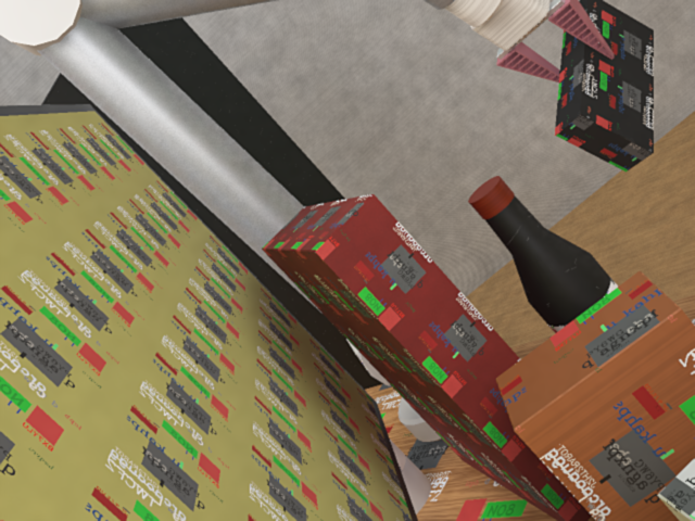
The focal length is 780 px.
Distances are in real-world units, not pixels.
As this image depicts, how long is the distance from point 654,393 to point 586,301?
0.592ft

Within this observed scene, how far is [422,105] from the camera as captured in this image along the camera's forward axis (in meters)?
2.815

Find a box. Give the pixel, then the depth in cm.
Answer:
(417,337), 53.9 cm

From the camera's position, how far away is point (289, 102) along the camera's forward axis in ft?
9.205

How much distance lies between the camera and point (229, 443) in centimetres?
35.3

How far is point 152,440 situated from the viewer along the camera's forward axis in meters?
0.291

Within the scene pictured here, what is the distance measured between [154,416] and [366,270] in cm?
24.3

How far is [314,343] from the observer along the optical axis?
0.707 m

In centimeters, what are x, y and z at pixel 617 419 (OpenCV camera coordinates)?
(14.0, 8.3, 40.3)

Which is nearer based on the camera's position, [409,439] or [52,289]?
[52,289]

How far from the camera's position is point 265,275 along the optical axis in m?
1.656

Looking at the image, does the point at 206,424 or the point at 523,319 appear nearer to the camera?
the point at 206,424

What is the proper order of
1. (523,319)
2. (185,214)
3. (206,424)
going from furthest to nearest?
(523,319) > (185,214) > (206,424)

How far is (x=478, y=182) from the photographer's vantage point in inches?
113.99

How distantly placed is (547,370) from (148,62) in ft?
1.695

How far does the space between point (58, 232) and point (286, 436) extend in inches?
6.44

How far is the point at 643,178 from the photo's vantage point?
2694mm

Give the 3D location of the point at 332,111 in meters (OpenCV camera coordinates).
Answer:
(-0.053, -0.542, 2.816)
